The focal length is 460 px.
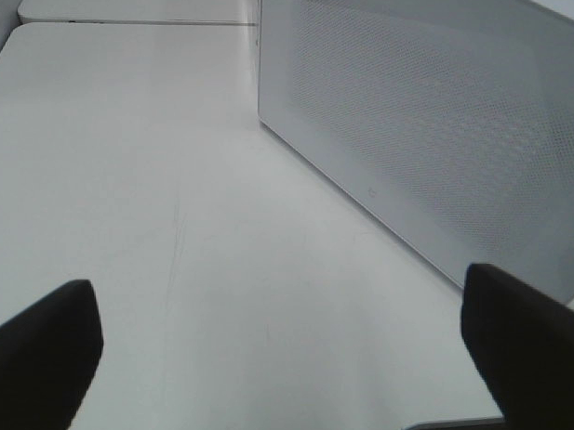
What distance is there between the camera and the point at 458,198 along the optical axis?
375mm

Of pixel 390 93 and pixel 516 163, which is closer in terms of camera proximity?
pixel 516 163

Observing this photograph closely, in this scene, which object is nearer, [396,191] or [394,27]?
[394,27]

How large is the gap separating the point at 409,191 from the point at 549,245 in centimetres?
12.3

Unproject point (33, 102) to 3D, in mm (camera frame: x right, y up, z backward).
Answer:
(-324, 144, -583)

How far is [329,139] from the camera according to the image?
1.557 feet

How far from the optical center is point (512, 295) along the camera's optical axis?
10.1cm

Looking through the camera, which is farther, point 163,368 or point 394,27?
point 163,368

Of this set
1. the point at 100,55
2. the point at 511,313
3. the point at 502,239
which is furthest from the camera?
the point at 100,55

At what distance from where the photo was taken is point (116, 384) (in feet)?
1.208

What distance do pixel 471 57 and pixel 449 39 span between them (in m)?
0.020

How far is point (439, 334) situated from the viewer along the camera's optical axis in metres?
0.409

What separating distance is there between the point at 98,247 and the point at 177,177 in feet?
0.373

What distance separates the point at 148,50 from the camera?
26.45 inches

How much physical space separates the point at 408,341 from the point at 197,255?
0.208 meters

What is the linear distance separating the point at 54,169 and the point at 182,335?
25.6cm

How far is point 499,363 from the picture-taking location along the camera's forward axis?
108 millimetres

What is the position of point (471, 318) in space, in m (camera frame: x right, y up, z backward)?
(0.047, -0.026, -0.119)

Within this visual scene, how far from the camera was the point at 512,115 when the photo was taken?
0.991 feet

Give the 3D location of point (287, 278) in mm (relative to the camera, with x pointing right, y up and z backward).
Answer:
(0, -60, -436)

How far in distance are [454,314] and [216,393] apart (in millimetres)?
219

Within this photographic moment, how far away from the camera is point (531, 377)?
9.6 centimetres

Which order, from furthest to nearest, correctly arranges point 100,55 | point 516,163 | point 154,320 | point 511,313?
point 100,55 → point 154,320 → point 516,163 → point 511,313
